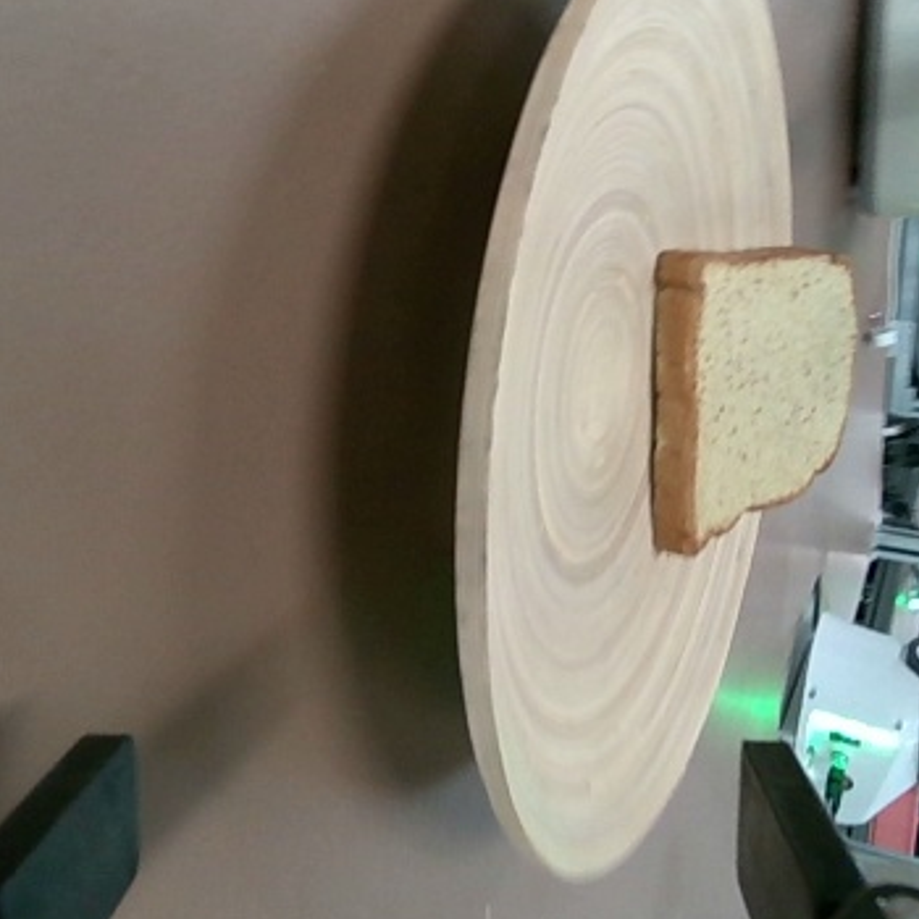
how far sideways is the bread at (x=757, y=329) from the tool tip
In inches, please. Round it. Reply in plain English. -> The horizontal offset in the image from the tool tip to the bread at (x=757, y=329) is 4 inches to the right.
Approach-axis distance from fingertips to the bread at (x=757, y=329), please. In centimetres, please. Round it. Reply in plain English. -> Looking down the gripper's axis, the fingertips are behind the bread at (x=757, y=329) by 23 centimetres.
